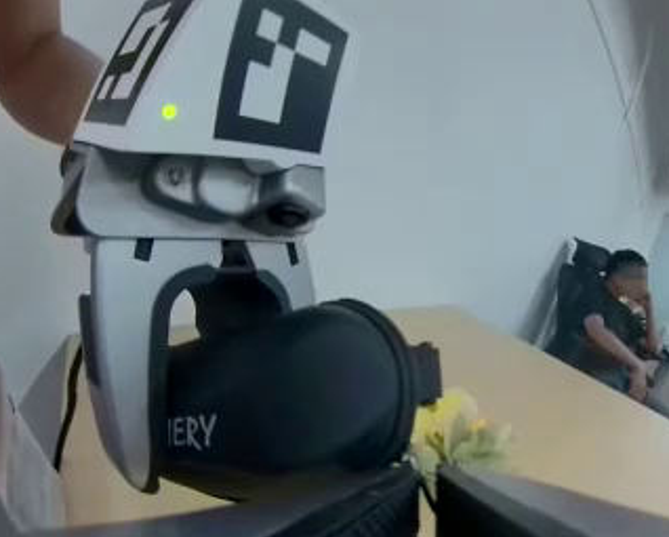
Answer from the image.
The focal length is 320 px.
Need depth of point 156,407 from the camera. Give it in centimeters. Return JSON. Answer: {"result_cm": 13.1}
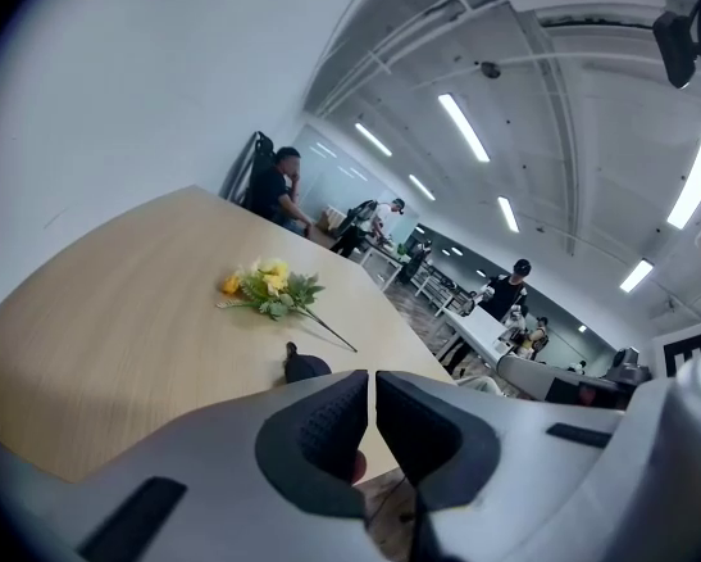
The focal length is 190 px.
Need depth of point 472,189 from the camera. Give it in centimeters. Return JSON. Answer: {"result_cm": 403.9}
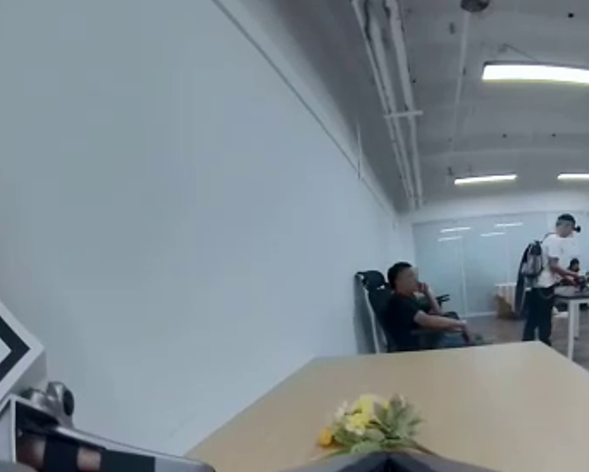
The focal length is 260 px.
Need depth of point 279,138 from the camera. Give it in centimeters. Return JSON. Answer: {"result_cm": 128.8}
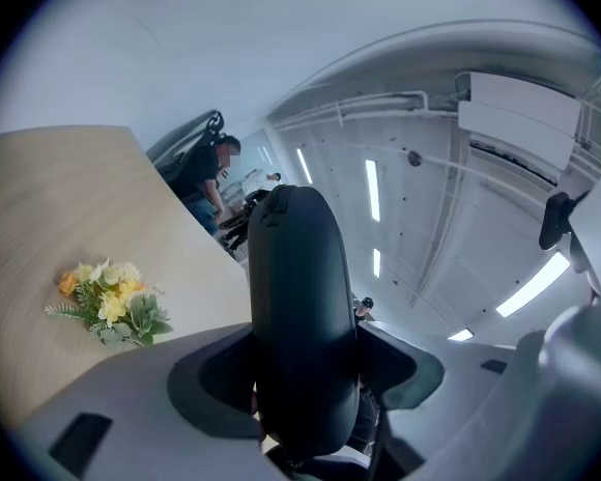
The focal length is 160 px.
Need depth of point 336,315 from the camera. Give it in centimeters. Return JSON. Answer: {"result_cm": 8.4}
